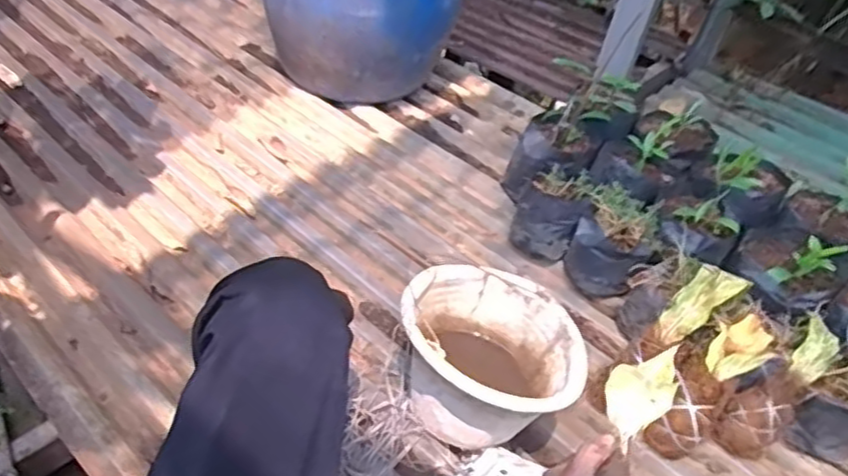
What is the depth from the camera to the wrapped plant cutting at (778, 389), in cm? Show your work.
Edge pixels: (833, 334), (725, 450)
True span parallel to the image plane ≈ 22.8 cm
Span in the image = √((833 - 725)² + (450 - 334)²) = 158 px
Focal length ≈ 670 px
Distance from the camera = focal length × true span / span in the image = 670 × 22.8 / 158 = 96.7 cm
